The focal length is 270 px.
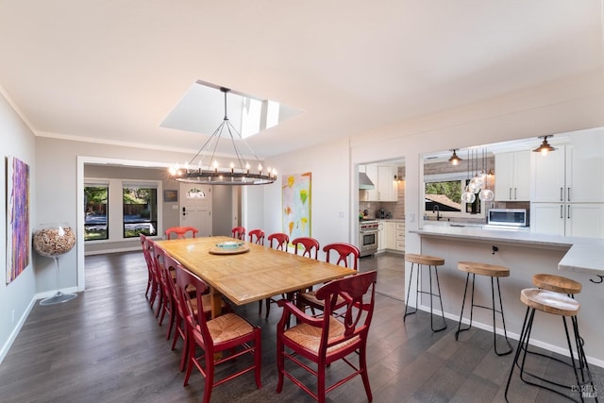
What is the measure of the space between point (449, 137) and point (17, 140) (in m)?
4.70

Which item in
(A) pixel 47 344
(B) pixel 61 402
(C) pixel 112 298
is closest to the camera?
(B) pixel 61 402

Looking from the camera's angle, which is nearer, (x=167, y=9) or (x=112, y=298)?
(x=167, y=9)

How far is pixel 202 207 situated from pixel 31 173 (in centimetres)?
486

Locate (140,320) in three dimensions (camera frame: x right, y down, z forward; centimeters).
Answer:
(-182, 134, 300)

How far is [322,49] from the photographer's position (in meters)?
1.80

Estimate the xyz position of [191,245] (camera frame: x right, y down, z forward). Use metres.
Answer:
(-1.52, 0.61, 3.66)

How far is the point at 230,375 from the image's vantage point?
2.07m

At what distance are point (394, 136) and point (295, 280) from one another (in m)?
2.43

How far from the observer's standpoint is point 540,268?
2473 millimetres

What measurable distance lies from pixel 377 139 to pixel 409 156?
0.58m

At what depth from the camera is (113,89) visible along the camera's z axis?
7.87 feet

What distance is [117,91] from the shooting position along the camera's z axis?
2438mm

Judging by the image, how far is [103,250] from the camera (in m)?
6.83

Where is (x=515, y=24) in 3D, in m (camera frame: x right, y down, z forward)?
(1.24, -1.03, 1.55)

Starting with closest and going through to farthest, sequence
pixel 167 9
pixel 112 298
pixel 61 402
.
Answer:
pixel 167 9 < pixel 61 402 < pixel 112 298

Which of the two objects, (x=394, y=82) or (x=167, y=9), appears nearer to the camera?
(x=167, y=9)

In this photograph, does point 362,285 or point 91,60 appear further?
point 91,60

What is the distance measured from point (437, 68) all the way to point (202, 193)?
24.7 ft

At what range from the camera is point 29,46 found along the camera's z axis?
1.74 meters

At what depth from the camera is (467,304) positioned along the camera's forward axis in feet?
9.59

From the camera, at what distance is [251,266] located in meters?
2.52

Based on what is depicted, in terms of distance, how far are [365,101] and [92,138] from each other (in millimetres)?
4120
